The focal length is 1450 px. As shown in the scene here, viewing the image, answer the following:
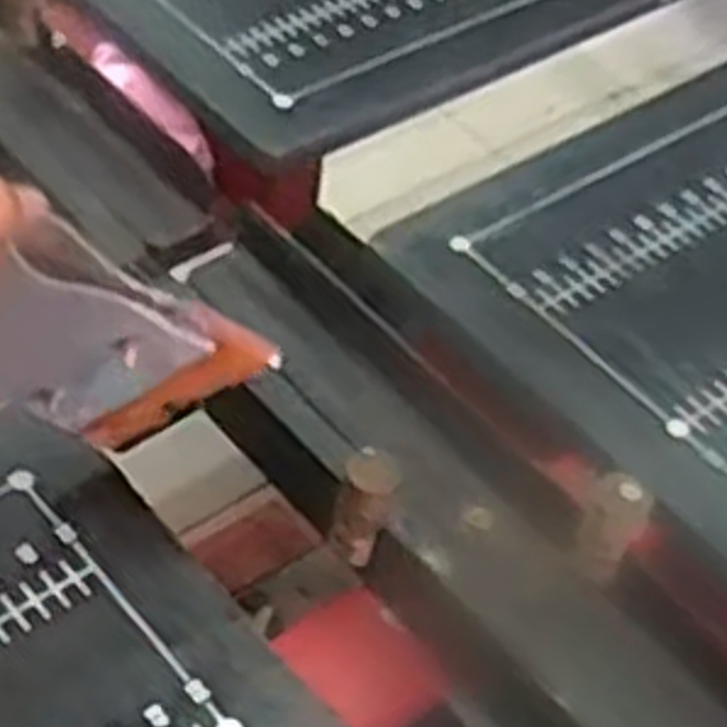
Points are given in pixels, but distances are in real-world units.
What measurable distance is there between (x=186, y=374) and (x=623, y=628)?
22.2 cm

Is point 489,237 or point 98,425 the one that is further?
point 489,237

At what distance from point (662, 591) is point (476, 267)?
0.209 meters

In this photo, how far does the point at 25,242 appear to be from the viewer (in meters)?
0.543

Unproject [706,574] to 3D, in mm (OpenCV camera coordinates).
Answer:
(155, 96, 665)

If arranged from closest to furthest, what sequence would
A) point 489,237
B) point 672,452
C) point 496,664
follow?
1. point 496,664
2. point 672,452
3. point 489,237

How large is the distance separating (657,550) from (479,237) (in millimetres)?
206

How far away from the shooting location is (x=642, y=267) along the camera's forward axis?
2.612ft

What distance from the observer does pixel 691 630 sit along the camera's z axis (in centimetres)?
64.4

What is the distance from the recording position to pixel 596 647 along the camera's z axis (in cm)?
63.0

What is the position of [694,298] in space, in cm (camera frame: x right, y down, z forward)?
(17.6, -3.4, 78.4)

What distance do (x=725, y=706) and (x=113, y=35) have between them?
0.545 metres

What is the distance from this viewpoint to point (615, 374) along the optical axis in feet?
2.431

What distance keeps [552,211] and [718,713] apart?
0.308 meters

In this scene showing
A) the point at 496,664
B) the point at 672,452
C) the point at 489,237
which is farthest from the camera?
the point at 489,237

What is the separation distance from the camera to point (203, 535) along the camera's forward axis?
775 millimetres

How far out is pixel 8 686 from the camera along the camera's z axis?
0.584m

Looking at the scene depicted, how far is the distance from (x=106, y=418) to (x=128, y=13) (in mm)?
373

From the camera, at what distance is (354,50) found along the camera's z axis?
90.9cm

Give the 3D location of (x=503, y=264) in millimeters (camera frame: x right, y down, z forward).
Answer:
(75, -53, 779)

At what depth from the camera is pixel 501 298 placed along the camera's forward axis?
76.8 cm

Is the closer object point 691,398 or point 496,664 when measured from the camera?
point 496,664
